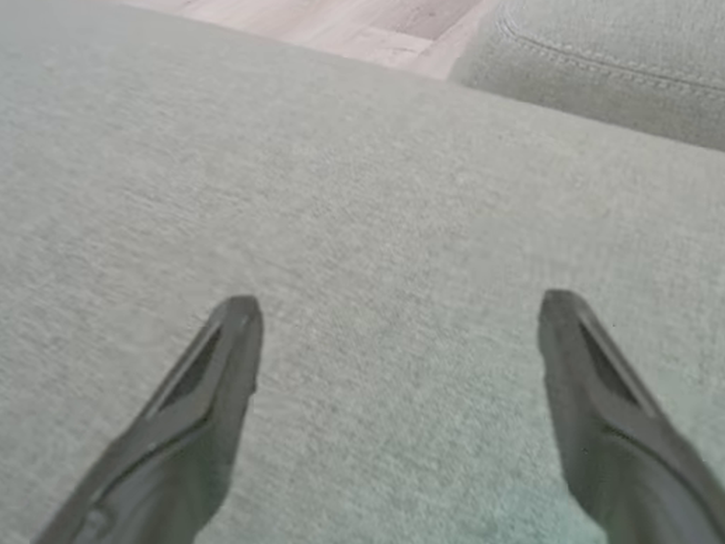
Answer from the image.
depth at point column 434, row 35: 116cm.
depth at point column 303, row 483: 13cm.
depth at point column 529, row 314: 17cm.
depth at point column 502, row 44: 42cm.
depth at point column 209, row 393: 9cm.
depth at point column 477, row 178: 22cm.
